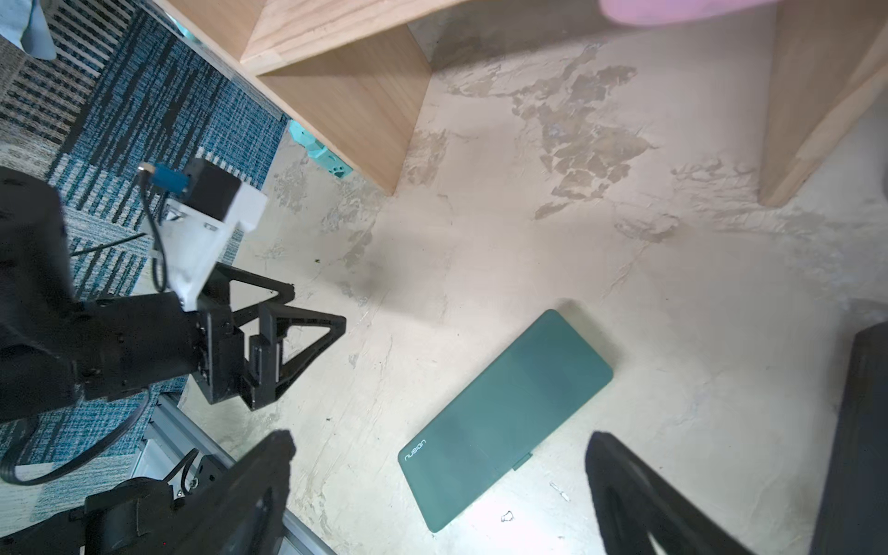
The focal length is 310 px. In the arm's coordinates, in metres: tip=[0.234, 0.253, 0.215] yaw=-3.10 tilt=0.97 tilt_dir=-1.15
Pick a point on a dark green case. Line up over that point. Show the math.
Dark green case: pixel (547, 374)
Where the gripper would land: (552, 434)
Offset right in the picture ≈ 0.002 m
Offset up in the picture ≈ 0.042 m
Picture right, in the arm's axes = (cos(yaw), sin(yaw)) = (cos(-3.10), sin(-3.10)) = (-0.999, -0.042)
Picture up, in the arm's axes = (-sin(yaw), cos(yaw)) = (0.042, -0.999)
Move = offset right * picture right + offset up * picture up = 0.002 * (-0.999, -0.042) + 0.042 * (0.042, -0.999) = (0.000, -0.042) m
Goal = tip + move = (0.234, 0.253) + (0.000, -0.042) = (0.234, 0.211) m
Distance to move = sqrt(0.000^2 + (-0.042)^2) = 0.042 m
Lined up before moving (within 0.02 m)? 0.042 >= 0.02, so no
